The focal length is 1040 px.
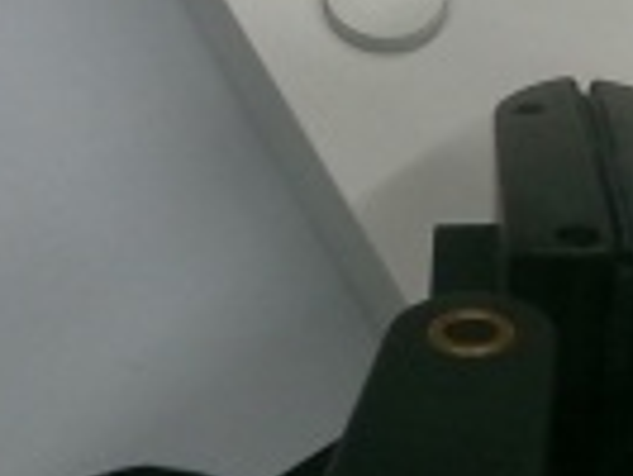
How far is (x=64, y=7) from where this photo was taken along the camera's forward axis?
16.2 cm

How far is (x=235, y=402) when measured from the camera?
140 millimetres

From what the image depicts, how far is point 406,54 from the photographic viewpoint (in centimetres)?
12.0

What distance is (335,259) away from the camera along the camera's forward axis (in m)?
0.144

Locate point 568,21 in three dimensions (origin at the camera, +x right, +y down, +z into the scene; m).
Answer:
(0.030, -0.026, 0.120)

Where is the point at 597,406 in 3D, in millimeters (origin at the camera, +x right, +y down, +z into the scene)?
(23, 14, 81)

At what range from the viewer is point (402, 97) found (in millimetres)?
118

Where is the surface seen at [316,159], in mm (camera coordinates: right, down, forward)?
(1, -9, 121)

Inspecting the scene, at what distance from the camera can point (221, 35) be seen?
14.0 centimetres

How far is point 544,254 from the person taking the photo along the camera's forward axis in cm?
7.9

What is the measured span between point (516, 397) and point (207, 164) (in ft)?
0.297

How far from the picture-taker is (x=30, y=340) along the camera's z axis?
0.476 ft

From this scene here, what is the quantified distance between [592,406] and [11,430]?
8.5 cm

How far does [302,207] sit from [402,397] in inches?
3.14

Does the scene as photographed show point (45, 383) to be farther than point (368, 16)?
Yes

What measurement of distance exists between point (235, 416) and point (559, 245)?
6.9 cm

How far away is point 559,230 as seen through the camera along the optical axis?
0.269 ft
